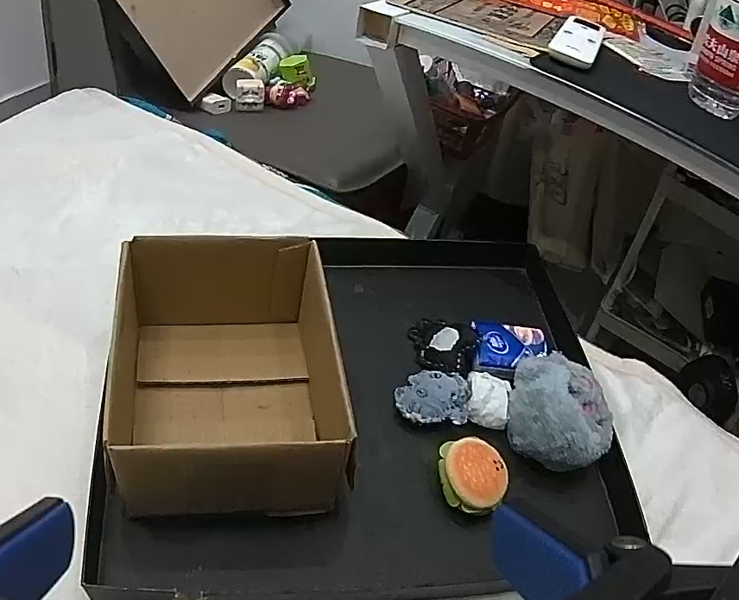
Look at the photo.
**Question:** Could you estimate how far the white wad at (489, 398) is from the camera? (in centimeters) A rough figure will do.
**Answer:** 52 cm

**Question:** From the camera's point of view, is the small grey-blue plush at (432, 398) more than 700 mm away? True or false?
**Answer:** false

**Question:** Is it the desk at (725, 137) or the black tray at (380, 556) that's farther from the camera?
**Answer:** the desk

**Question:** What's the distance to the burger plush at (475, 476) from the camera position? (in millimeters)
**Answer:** 459 mm

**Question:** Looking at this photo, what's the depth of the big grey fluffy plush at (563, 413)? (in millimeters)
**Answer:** 477 mm

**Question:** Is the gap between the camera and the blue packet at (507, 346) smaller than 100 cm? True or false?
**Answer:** true

